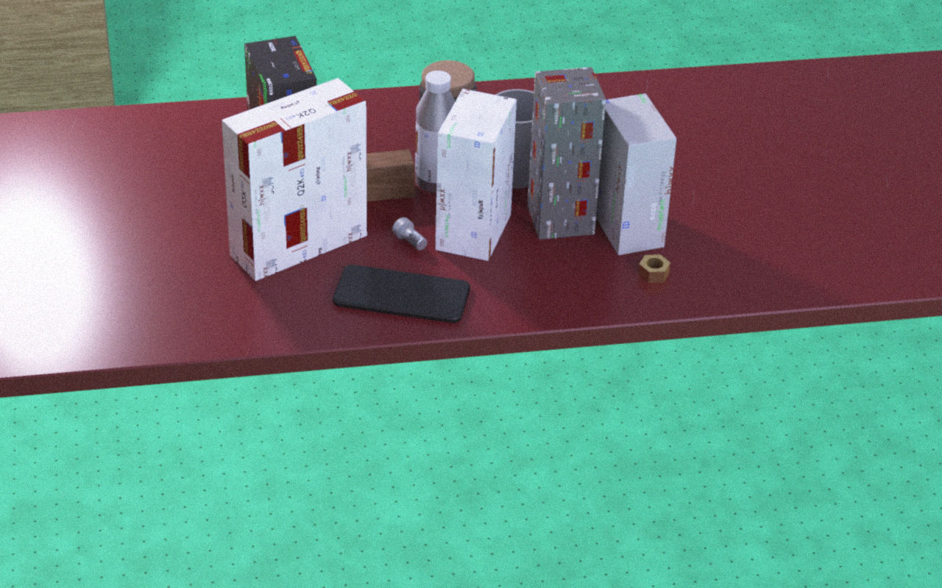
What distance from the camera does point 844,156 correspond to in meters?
2.59

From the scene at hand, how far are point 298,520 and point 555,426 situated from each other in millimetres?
478

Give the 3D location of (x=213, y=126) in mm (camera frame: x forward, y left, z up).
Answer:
(2608, 333, 217)

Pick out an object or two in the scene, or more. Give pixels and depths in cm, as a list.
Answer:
- box (565,152): 236.5 cm
- bottle (430,126): 244.8 cm

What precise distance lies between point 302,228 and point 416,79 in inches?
74.79

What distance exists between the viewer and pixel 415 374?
351.0cm

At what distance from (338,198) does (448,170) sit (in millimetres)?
137

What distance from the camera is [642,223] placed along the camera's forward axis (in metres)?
2.40

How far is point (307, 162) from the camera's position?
231.1 cm

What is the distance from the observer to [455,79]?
8.234 ft

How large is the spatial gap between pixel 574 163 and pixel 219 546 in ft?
3.62

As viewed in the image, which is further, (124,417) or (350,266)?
(124,417)

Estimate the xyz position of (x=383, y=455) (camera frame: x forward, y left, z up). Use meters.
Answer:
(3.352, 0.146, -0.268)

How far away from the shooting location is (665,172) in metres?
2.36

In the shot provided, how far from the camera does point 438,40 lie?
4.34 m

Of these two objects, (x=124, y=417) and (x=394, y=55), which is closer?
(x=124, y=417)

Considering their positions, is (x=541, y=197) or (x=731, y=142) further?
(x=731, y=142)

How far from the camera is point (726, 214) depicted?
8.172 feet
